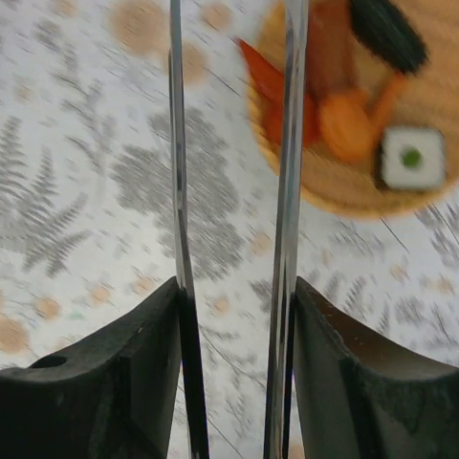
In image terms, is the sushi roll left of the end effector? Return a boolean.
Answer: false
To get my fingers lined up with the woven plate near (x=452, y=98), which way and how far do I move sideways? Don't use digits.
Answer: six inches right
